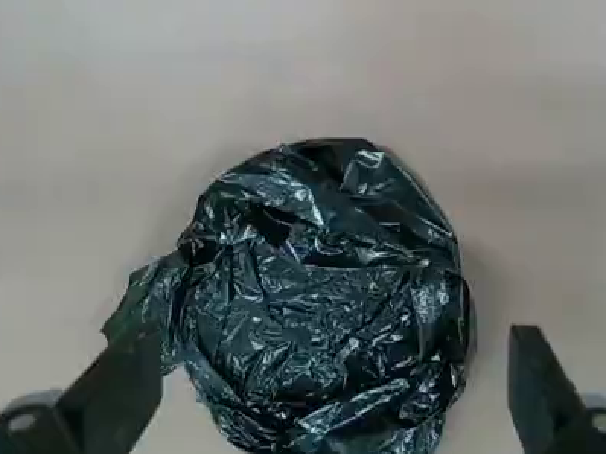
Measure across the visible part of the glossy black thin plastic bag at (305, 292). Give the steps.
Actual size: about 33.2 cm
Endpoints: (198, 201), (445, 412)
Apparent size = sqrt((445 - 198)^2 + (412 - 201)^2) = 325 px
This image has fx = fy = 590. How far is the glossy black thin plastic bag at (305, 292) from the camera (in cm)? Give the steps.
Distance = focal length * actual size / apparent size = 590 * 33.2 / 325 = 60.3 cm
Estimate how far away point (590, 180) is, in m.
0.616
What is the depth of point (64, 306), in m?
0.659
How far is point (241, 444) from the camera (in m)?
0.641
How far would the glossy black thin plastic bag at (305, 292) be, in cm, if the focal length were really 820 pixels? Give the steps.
Distance = focal length * actual size / apparent size = 820 * 33.2 / 325 = 83.8 cm
